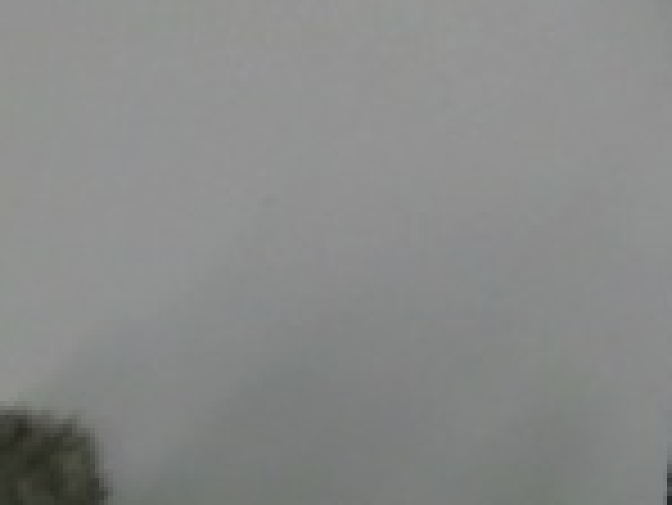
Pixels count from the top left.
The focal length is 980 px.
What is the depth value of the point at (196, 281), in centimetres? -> Around 17.7 cm.
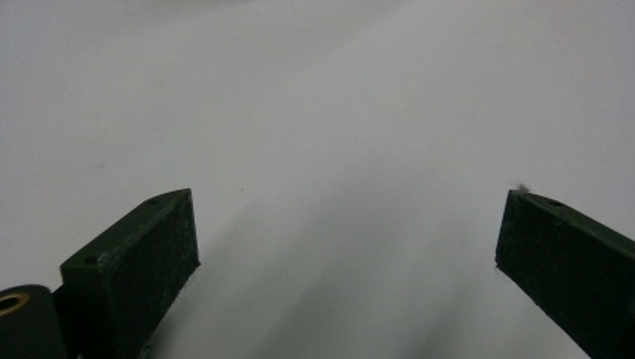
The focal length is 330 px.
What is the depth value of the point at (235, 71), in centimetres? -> Around 21.8 cm.
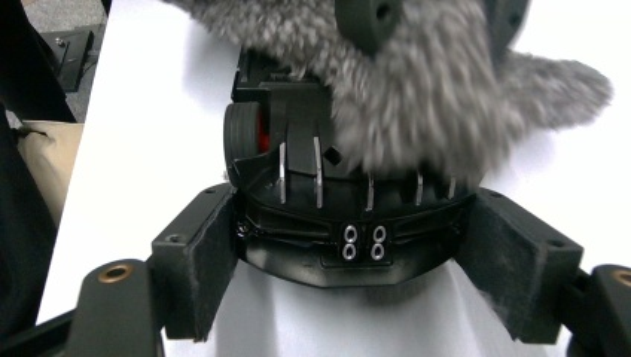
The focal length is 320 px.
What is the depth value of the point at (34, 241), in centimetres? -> Around 18.2 cm.
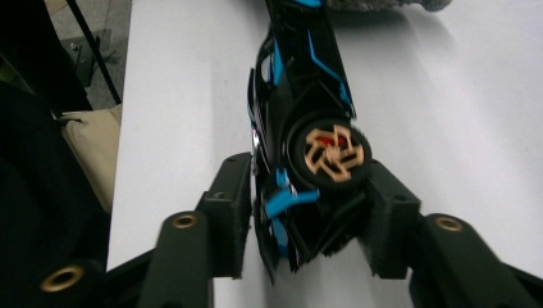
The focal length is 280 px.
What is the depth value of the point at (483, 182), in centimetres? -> Around 13.9 cm.
